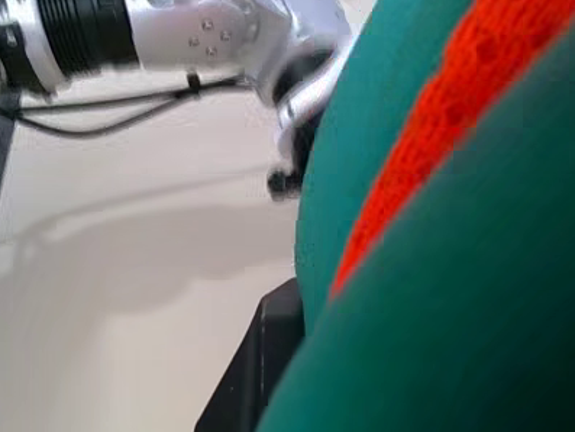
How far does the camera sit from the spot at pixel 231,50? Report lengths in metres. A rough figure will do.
Around 0.29 metres.
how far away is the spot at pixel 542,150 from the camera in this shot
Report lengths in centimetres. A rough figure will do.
Estimated at 5 centimetres.
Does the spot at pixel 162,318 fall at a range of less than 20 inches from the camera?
Yes
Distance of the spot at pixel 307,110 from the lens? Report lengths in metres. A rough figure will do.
Roughly 0.29 metres from the viewpoint.
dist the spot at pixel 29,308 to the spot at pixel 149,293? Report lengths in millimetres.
Roughly 71 millimetres.
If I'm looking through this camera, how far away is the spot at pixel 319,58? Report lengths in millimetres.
I'd estimate 300 millimetres.
